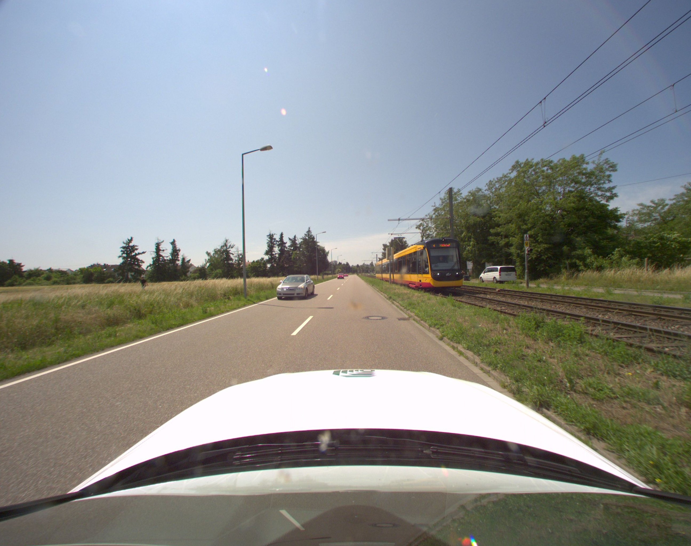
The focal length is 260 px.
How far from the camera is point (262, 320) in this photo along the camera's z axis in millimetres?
8882

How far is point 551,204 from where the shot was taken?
2384 centimetres

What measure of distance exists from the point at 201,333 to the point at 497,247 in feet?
122

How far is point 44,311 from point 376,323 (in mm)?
8702

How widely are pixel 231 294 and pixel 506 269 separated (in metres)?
26.3

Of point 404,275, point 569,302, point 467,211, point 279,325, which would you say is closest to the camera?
point 279,325

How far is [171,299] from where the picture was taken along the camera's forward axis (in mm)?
11229

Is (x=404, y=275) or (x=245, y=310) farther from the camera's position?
(x=404, y=275)

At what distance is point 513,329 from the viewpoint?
5275 millimetres

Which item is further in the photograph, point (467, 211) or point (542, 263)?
point (467, 211)

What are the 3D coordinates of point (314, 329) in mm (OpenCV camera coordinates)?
(-999, 1596, 7223)

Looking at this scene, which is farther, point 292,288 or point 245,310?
point 292,288

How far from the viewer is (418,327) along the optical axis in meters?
7.17

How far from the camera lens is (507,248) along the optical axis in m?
29.0

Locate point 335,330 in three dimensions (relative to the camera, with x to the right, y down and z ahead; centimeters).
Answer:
(-41, 158, 703)

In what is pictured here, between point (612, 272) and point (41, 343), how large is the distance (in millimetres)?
29172

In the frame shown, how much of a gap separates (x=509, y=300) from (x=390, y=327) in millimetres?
8047

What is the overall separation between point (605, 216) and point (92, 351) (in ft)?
116

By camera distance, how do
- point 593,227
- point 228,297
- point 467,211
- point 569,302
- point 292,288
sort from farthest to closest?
point 467,211 > point 593,227 > point 292,288 > point 228,297 > point 569,302

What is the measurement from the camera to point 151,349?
217 inches

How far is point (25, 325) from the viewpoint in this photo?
5.57 m

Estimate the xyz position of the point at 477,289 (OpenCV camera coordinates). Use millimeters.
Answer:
(9663, 1343, 19577)

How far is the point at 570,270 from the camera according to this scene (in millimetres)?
23064
